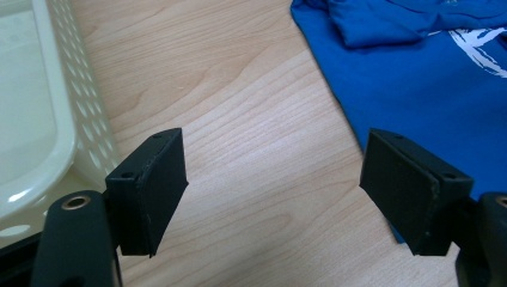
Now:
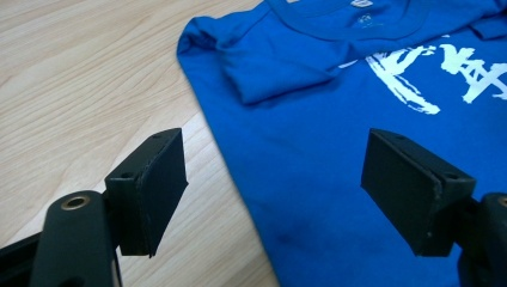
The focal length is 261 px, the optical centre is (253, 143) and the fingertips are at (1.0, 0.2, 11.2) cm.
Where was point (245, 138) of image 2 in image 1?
[344, 71]
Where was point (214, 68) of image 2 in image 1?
[320, 21]
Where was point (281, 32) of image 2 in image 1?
[379, 1]
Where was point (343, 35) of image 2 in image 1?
[433, 9]
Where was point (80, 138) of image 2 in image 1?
[216, 52]
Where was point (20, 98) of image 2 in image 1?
[172, 22]
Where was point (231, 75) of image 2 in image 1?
[337, 23]
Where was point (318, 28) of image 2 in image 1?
[411, 2]
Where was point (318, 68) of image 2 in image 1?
[410, 28]
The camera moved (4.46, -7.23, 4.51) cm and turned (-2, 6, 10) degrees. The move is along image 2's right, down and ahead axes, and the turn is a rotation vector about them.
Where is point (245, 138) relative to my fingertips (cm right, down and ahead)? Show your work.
Same point in image 1: (344, 71)
Lens distortion: small
Without the rotation = (344, 71) rotated by (2, -6, -10) degrees = (301, 51)
Shift in y = 51 - 138 = -87 px
Pixels from centre = 51 - 143 = -92 px
Depth = (focal length * move down - pixels from centre * move ahead) / shift = (261 * (-7.23) - (-92) * 4.51) / (-87) = (-1887.03 - (-414.92)) / (-87) = -1472.11 / (-87) = 16.9 cm
Right of the camera = (x - centre x) * depth / focal length = (245 - 253) * 16.9 / 261 = -0.5 cm
Down from the camera = (y - centre y) * depth / focal length = (138 - 143) * 16.9 / 261 = -0.3 cm
Offset = (right, down, depth) - fingertips = (-0.5, -0.3, 16.9) - (1.0, 0.2, 11.2) = (-1.5, -0.5, 5.7) cm
Would the fingertips close on that exact spot? no
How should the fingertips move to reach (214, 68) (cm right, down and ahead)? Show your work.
Same point in image 1: (320, 21)
Lens distortion: small
Without the rotation = (320, 21) rotated by (2, -6, -10) degrees = (270, 4)
Shift in y = 4 - 68 = -64 px
Pixels from centre = 4 - 143 = -139 px
Depth = (focal length * move down - pixels from centre * move ahead) / shift = (261 * (-7.23) - (-139) * 4.51) / (-64) = (-1887.03 - (-626.89)) / (-64) = -1260.14 / (-64) = 19.7 cm
Right of the camera = (x - centre x) * depth / focal length = (214 - 253) * 19.7 / 261 = -2.9 cm
Down from the camera = (y - centre y) * depth / focal length = (68 - 143) * 19.7 / 261 = -5.7 cm
Offset = (right, down, depth) - fingertips = (-2.9, -5.7, 19.7) - (1.0, 0.2, 11.2) = (-3.9, -5.9, 8.5) cm
Would the fingertips close on that exact spot? no
